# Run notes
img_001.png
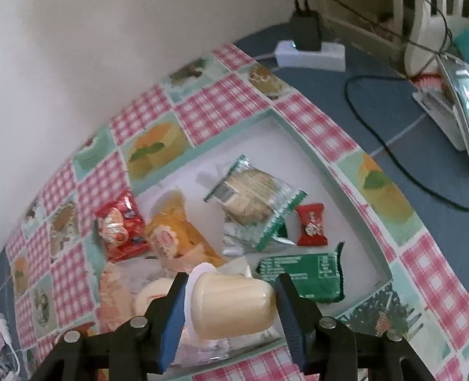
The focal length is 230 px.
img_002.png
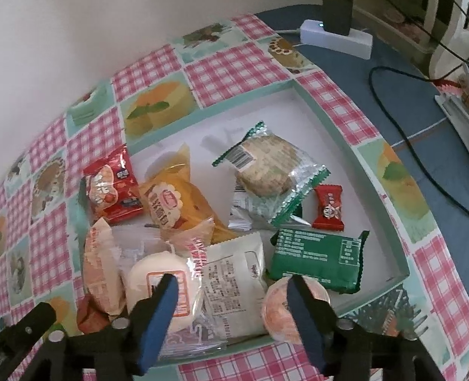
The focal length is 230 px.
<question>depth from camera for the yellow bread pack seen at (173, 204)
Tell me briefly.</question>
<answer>Close to 0.181 m.</answer>
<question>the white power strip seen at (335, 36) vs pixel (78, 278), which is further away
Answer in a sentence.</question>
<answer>My answer is the white power strip seen at (335, 36).</answer>
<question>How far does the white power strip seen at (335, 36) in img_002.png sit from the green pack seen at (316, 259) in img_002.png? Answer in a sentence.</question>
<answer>I'd say 0.323 m.</answer>
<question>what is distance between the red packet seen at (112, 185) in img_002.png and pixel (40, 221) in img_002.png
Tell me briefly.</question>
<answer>Estimated: 0.209 m.</answer>
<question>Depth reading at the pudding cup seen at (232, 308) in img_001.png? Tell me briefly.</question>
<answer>0.096 m.</answer>
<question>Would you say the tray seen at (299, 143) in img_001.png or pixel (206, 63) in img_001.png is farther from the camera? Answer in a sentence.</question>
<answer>Pixel (206, 63) in img_001.png is the farther one.</answer>
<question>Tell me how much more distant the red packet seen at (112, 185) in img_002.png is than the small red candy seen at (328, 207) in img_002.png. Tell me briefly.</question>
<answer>0.050 m farther.</answer>
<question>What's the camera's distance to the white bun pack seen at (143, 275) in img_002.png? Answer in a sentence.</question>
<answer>The white bun pack seen at (143, 275) in img_002.png sits about 0.129 m away.</answer>
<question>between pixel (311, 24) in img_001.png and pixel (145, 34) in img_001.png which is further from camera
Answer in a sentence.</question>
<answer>I'd go with pixel (145, 34) in img_001.png.</answer>
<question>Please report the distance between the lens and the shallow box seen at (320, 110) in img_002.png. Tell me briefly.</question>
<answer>About 0.217 m from the camera.</answer>
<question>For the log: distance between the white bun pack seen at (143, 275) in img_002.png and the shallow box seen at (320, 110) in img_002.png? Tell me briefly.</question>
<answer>About 0.216 m.</answer>
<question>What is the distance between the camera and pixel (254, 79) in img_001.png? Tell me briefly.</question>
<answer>Roughly 0.353 m from the viewpoint.</answer>
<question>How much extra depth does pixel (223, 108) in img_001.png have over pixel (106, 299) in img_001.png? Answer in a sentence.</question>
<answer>The gap is 0.142 m.</answer>
